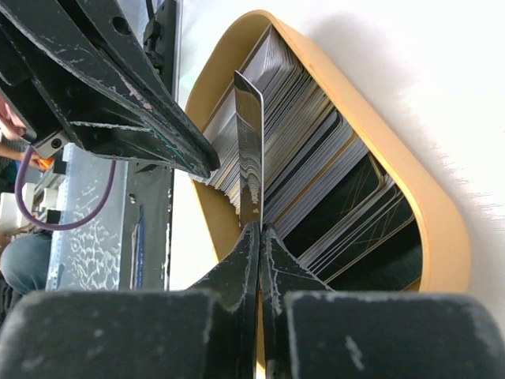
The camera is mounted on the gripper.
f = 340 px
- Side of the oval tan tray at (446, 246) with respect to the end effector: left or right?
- Right.
